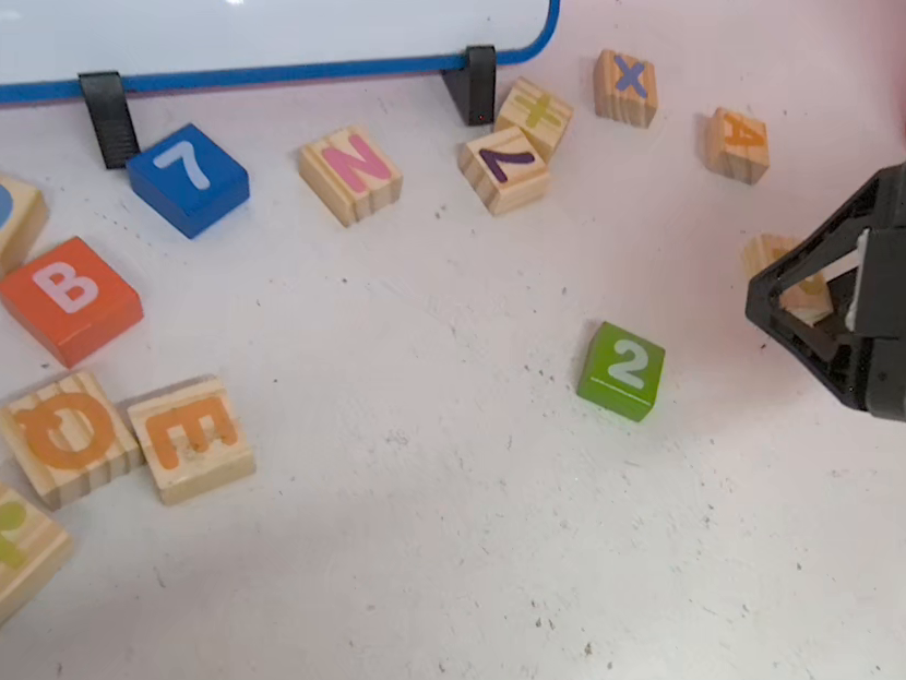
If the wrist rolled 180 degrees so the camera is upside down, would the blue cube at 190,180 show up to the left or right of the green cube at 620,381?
Right
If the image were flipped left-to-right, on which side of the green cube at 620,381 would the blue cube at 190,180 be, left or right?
Right
